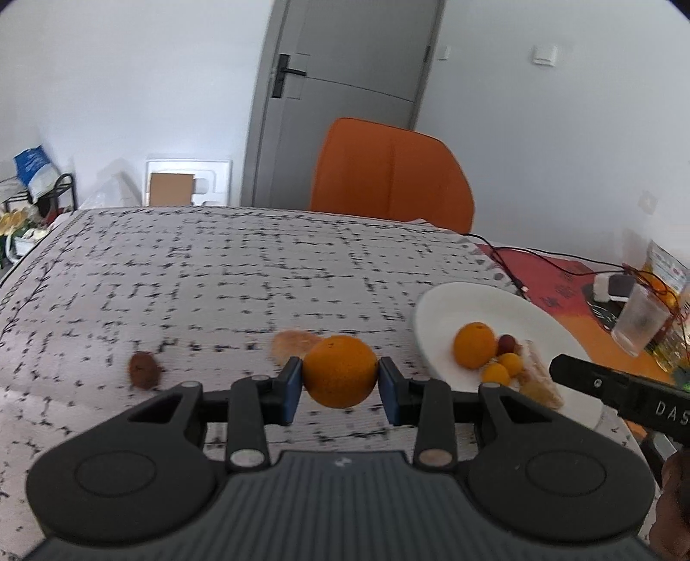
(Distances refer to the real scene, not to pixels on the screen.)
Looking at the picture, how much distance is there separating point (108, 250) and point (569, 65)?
4.211 feet

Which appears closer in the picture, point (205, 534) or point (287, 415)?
point (205, 534)

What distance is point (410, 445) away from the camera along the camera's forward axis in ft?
0.65

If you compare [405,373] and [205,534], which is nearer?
[205,534]

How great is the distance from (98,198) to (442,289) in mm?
1604

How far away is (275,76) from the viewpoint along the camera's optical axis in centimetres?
129.6

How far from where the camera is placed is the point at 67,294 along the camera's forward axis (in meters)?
0.23

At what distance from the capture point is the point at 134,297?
0.819 ft

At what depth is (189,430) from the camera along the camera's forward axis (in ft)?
0.23

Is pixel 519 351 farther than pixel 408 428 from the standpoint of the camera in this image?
Yes

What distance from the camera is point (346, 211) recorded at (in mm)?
717

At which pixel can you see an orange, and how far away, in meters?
(340, 372), 0.133 meters

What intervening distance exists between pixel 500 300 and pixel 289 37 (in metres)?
1.57

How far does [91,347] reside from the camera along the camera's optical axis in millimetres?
191

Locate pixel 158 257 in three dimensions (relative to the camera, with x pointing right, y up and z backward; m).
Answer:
(-0.206, 0.035, -0.315)

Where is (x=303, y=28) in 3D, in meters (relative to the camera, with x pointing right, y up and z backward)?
(-0.190, 1.271, -1.181)

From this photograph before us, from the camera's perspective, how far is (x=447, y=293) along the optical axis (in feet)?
1.02

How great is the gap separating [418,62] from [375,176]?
1205mm
